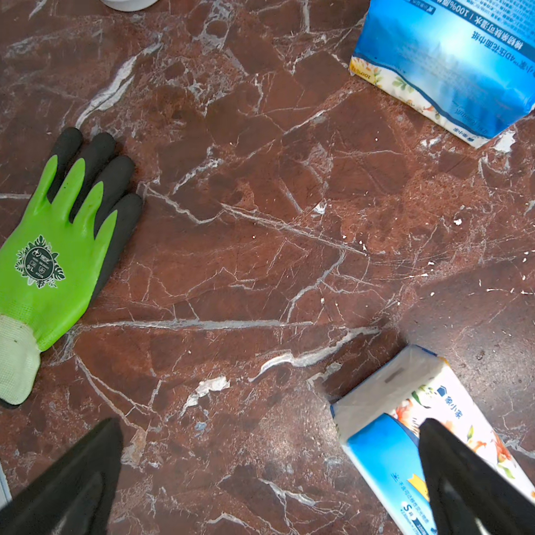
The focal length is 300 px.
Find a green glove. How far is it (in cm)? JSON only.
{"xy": [47, 273], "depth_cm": 27.1}
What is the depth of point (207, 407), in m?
0.280
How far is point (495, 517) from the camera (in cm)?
6.3
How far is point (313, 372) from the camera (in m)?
0.275
